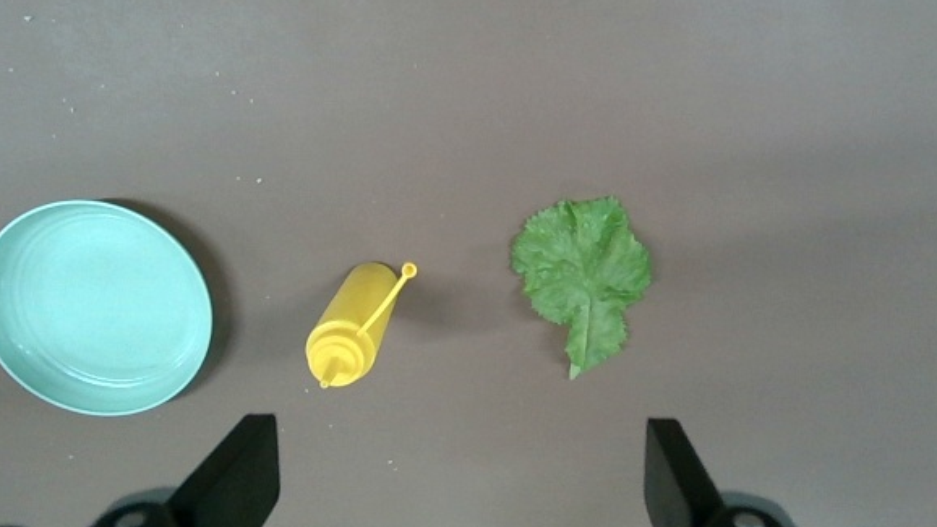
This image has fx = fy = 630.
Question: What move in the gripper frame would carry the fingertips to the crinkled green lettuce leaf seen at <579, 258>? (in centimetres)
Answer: 7.6 right, 3.5 down, 39.2 forward

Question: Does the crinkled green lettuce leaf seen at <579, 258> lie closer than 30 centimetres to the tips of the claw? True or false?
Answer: False.

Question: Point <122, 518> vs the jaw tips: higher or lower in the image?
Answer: Lower.

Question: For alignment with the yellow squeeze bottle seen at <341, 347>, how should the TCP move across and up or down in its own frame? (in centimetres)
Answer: 10.0 left, 6.6 down

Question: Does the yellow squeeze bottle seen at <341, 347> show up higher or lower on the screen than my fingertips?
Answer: Higher.

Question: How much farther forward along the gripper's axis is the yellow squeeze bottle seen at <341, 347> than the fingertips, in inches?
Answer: 9.9

